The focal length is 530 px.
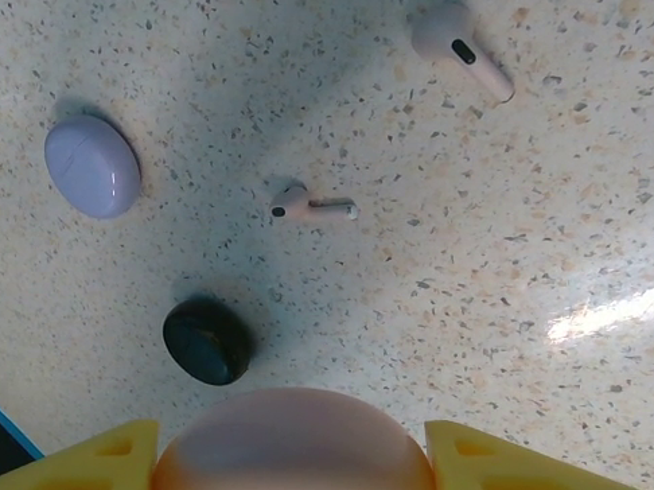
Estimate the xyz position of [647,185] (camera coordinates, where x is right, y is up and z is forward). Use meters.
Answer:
(0.088, 0.016, 0.151)

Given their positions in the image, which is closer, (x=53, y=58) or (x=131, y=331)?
(x=53, y=58)

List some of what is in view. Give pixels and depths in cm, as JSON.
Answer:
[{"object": "pink case", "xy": [295, 479], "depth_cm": 7.5}]

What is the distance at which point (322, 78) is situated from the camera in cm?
17.8

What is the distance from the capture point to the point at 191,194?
0.233m

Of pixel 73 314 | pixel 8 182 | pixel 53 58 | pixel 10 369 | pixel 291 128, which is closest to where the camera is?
pixel 291 128

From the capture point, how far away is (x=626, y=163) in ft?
0.494

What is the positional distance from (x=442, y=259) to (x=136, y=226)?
156 millimetres

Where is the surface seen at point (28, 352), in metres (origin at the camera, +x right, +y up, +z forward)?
(-0.245, -0.088, 0.412)

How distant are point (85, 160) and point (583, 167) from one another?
191mm

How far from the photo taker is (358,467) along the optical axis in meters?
0.077

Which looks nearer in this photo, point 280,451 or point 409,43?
point 280,451

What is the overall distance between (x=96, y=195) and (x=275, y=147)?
0.304ft

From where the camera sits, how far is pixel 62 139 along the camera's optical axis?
0.734 feet

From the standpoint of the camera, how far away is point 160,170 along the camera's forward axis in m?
0.234

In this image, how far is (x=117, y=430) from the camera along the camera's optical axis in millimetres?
84

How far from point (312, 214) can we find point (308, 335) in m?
0.070

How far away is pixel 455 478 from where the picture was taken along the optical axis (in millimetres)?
74
